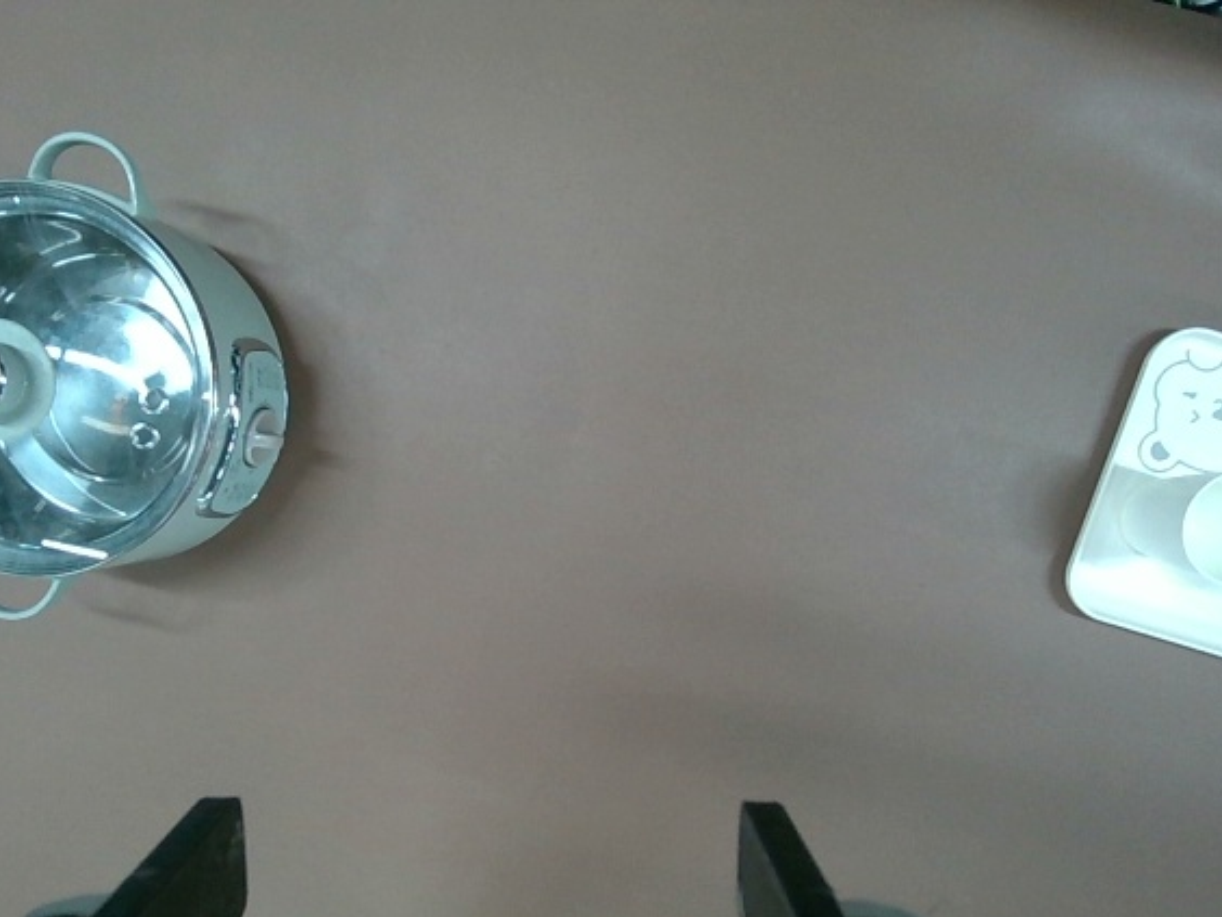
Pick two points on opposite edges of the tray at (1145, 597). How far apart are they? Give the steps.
Real span ~ 20.9 cm
Opposite edges: (1148, 352), (1148, 636)
Span in pixels = 636 - 352 = 284 px
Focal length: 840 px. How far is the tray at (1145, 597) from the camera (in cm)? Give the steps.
Depth = focal length * real span / span in pixels = 840 * 20.9 / 284 = 61.8 cm
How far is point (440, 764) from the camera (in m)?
0.666
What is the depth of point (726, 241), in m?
0.617
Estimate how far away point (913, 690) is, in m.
0.643
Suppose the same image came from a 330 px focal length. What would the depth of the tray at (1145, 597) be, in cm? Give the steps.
Depth = focal length * real span / span in pixels = 330 * 20.9 / 284 = 24.3 cm
